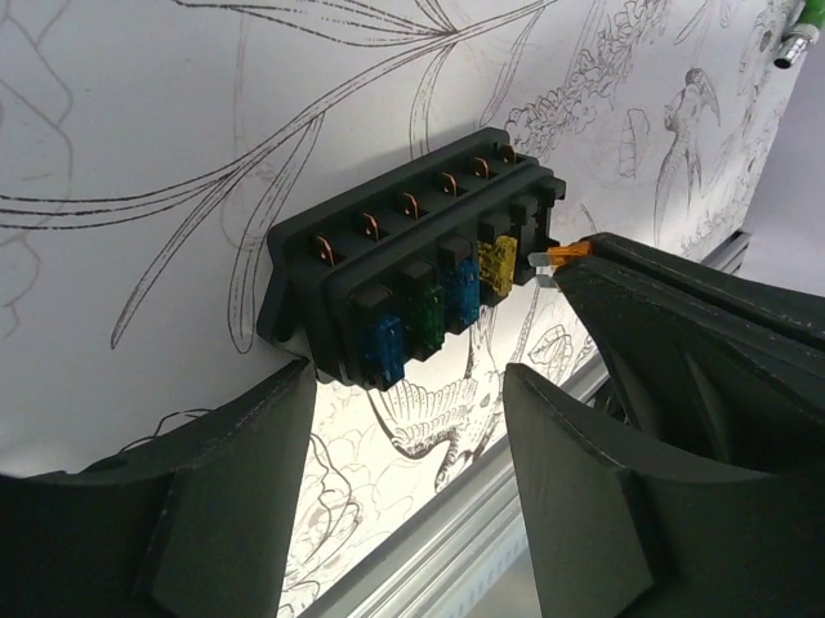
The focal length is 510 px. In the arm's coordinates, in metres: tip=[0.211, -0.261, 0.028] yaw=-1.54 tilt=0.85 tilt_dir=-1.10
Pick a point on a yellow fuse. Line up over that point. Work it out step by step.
Yellow fuse: pixel (496, 258)
Where the gripper would land: (341, 339)
Gap right in the picture: about 0.035 m
Gap up in the picture: about 0.028 m
Picture right, in the arm's axes = (cos(yaw), sin(yaw)) = (cos(-1.54), sin(-1.54)) = (0.031, -1.000)
Picture up, in the arm's axes = (-sin(yaw), cos(yaw)) = (1.000, 0.031)
Move = gap right * picture right + gap up * picture up = 0.035 * (0.031, -1.000) + 0.028 * (1.000, 0.031) = (0.029, -0.034) m
New position = tip + move = (0.211, -0.261) + (0.029, -0.034) = (0.240, -0.295) m
Distance to move = sqrt(0.029^2 + (-0.034)^2) = 0.045 m
Lined up before moving (within 0.02 m)? 0.045 >= 0.02, so no
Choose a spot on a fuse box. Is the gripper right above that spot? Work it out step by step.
Fuse box: pixel (388, 269)
Where the gripper would land: (341, 339)
Gap right in the picture: about -0.004 m
Gap up in the picture: about 0.036 m
Picture right, in the arm's axes = (cos(yaw), sin(yaw)) = (cos(-1.54), sin(-1.54)) = (0.031, -1.000)
Picture up, in the arm's axes = (-sin(yaw), cos(yaw)) = (1.000, 0.031)
Move = gap right * picture right + gap up * picture up = -0.004 * (0.031, -1.000) + 0.036 * (1.000, 0.031) = (0.036, 0.005) m
New position = tip + move = (0.211, -0.261) + (0.036, 0.005) = (0.247, -0.256) m
Distance to move = sqrt(0.036^2 + 0.005^2) = 0.036 m
Lined up (within 0.02 m)? 0.036 >= 0.02, so no
